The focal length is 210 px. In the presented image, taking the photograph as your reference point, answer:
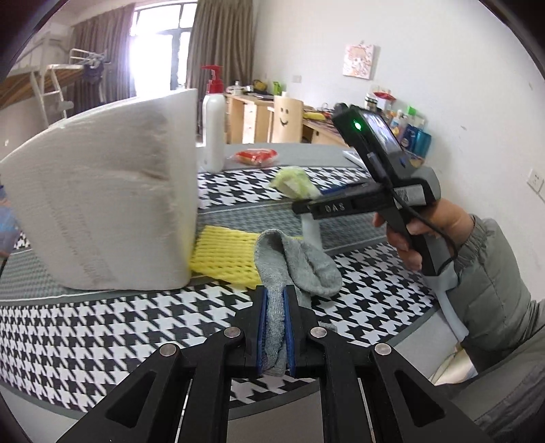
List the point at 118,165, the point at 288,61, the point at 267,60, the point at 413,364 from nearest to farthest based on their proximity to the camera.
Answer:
1. the point at 118,165
2. the point at 413,364
3. the point at 288,61
4. the point at 267,60

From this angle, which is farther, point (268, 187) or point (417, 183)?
point (268, 187)

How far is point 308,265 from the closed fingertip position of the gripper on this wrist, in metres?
0.04

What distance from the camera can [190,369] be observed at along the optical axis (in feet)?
0.21

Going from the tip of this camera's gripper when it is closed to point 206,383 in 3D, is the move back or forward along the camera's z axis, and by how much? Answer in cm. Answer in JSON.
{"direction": "back", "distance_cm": 8.0}

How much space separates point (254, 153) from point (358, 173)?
0.25 m

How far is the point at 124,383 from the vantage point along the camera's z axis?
0.143ft

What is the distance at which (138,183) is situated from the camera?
10.7cm

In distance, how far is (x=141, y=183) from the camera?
4.22 inches

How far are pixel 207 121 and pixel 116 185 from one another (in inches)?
10.10

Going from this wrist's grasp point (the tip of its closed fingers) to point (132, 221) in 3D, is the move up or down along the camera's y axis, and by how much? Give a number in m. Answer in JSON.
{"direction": "up", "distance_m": 0.046}

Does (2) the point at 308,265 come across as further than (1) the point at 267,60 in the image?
No

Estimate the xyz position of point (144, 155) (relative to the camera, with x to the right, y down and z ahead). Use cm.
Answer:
(-7.5, -4.7, 9.7)

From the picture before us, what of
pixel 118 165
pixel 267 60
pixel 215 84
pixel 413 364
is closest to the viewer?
pixel 118 165

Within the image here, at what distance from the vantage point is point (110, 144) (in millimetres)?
84

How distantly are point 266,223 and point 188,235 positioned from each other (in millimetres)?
112

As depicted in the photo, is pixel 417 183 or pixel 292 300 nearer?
pixel 292 300

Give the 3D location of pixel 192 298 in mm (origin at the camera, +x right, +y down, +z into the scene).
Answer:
(-75, 56, 177)

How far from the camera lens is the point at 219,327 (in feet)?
0.53

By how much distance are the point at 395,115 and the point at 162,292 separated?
1384 millimetres

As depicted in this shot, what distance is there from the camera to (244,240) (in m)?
0.23

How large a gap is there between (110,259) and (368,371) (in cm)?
19.2

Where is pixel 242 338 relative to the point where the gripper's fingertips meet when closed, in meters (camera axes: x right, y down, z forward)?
(-0.013, 0.006, -0.053)

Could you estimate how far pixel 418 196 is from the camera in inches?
5.71

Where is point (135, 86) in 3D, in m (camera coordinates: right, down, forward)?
(-2.358, -2.559, 2.253)

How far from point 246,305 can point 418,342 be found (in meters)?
0.18

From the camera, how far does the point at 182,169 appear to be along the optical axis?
0.514 ft
